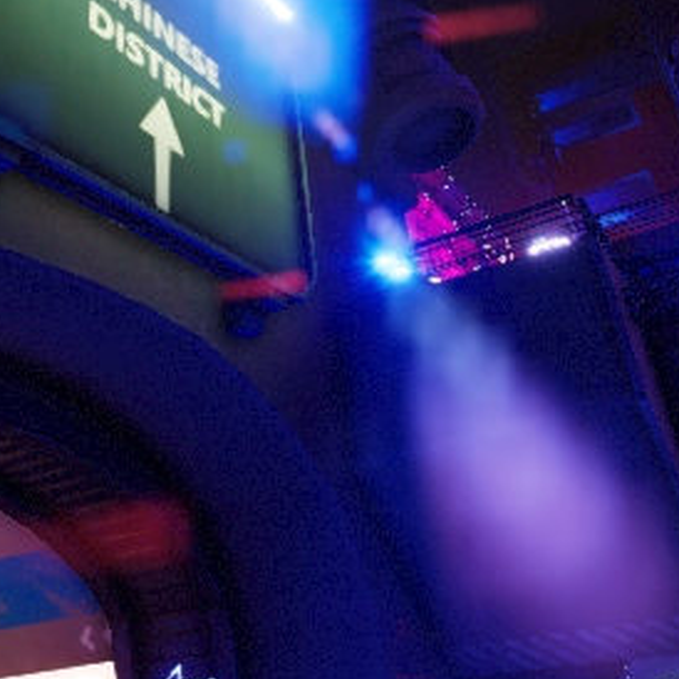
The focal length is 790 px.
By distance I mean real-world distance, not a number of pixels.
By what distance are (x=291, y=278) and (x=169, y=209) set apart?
299cm

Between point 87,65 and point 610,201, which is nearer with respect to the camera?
point 87,65

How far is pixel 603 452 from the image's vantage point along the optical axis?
1297cm

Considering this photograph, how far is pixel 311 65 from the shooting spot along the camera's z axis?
1635 cm

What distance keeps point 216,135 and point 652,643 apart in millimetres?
11124

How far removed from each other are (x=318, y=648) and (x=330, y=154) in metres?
9.42

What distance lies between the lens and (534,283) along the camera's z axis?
1349 centimetres

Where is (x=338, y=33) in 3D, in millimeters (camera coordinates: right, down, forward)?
(-27, -6978, 16968)

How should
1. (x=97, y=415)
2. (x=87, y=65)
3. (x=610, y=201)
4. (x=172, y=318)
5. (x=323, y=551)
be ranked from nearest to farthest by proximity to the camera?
(x=87, y=65) → (x=172, y=318) → (x=97, y=415) → (x=323, y=551) → (x=610, y=201)

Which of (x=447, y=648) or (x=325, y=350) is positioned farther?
(x=447, y=648)

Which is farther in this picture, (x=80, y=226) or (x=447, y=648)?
(x=447, y=648)

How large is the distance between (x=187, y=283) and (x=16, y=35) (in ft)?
13.5

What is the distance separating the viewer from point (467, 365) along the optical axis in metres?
13.8

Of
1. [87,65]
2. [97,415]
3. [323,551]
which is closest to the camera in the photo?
[87,65]

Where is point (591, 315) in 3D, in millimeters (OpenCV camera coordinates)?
(4075, -481, 12921)

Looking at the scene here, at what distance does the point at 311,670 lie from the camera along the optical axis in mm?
14237

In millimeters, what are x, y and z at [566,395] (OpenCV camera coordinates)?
(3581, 749, 12857)

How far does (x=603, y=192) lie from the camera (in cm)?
7670

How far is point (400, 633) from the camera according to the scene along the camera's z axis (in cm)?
1448

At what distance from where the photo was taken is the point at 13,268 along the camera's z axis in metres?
8.79

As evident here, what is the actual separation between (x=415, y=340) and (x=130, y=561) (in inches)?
251

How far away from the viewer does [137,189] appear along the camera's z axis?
375 inches

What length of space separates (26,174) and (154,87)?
9.11 ft
